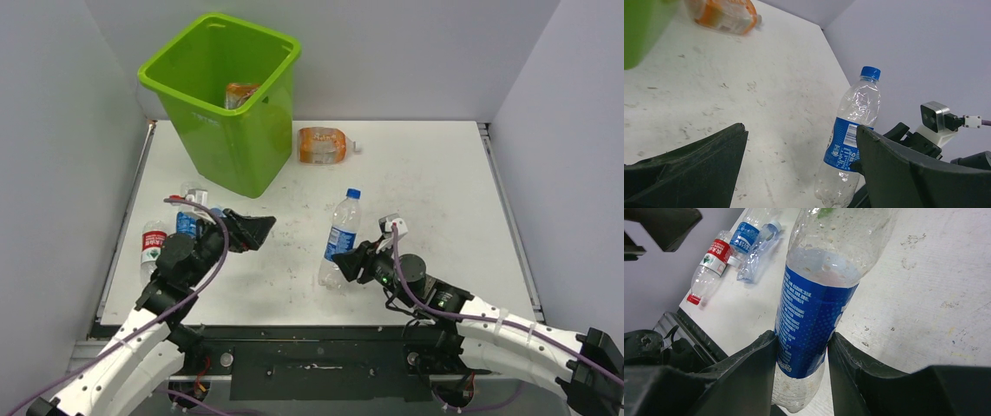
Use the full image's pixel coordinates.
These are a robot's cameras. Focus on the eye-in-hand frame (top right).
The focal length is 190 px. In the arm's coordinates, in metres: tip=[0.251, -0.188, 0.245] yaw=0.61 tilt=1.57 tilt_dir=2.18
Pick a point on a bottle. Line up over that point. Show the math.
Bottle: pixel (851, 139)
Where the gripper would land: (700, 188)
Gap right in the picture ≈ 0.139 m
Gap up in the picture ≈ 0.061 m
Picture right, in the arm's axes = (cos(yaw), sin(yaw)) = (cos(0.61), sin(0.61)) = (0.820, 0.573)
Picture up, in the arm's axes = (-sin(yaw), cos(yaw)) = (-0.573, 0.820)
Move = gap right × picture right + gap up × picture up = 0.139 × (0.820, 0.573) + 0.061 × (-0.573, 0.820) = (0.079, 0.130) m
Goal = tip + move = (0.251, -0.188) + (0.079, 0.130) = (0.330, -0.058) m
Distance to move = √(0.079² + 0.130²) = 0.152 m
Lined up already (within 0.02 m)? 0.152 ≥ 0.02, so no
